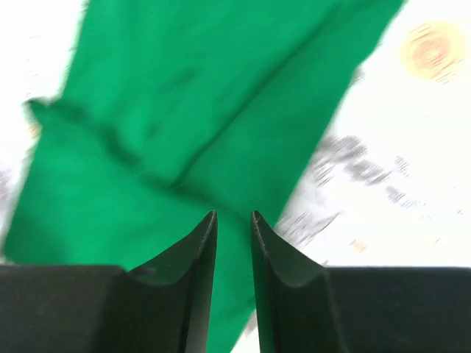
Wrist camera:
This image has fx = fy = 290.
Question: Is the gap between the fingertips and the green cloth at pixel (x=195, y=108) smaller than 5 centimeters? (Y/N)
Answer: N

